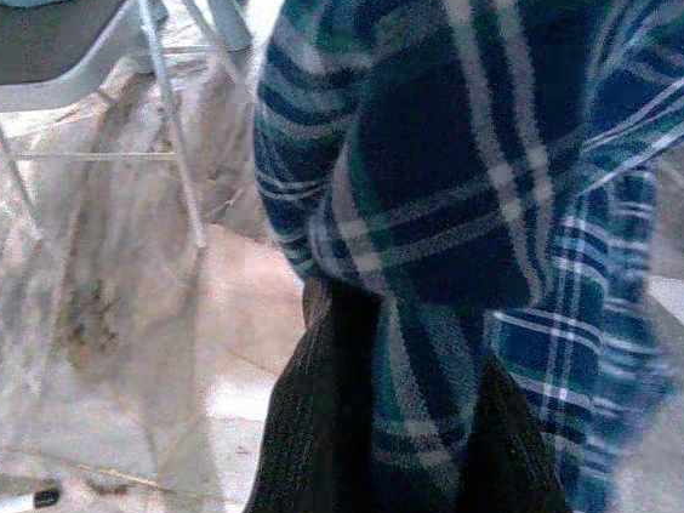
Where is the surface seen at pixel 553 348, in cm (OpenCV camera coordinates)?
(5.0, 2.2, 11.7)

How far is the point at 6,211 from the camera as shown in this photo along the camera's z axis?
44.97 inches

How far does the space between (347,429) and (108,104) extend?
1.41 m

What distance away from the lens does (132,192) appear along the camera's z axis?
1093 millimetres

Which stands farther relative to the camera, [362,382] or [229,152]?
[229,152]

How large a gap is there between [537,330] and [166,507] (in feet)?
2.65

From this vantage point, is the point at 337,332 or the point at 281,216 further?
the point at 281,216

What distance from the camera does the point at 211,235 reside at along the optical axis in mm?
992

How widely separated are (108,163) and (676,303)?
1.17m

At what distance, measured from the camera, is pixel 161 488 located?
77.7cm

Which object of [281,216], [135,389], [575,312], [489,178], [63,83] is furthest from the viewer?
[135,389]

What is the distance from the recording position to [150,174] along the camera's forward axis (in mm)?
1111

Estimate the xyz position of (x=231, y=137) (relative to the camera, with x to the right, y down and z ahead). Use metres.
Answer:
(-0.254, -0.272, 1.122)

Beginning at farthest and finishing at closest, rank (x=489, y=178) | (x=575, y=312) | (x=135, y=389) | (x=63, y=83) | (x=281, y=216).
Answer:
(x=135, y=389) → (x=63, y=83) → (x=575, y=312) → (x=281, y=216) → (x=489, y=178)

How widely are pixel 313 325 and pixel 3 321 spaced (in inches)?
45.22

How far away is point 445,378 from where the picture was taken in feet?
0.19

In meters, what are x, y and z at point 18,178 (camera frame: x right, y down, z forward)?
(-0.674, -0.162, 1.012)

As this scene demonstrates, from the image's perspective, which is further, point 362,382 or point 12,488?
point 12,488

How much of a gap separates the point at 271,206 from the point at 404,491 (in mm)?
53

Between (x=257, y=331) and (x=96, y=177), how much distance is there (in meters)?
0.59

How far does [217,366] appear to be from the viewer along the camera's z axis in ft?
2.80

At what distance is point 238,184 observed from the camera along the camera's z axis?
1047 millimetres

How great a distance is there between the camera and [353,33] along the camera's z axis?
0.199 feet
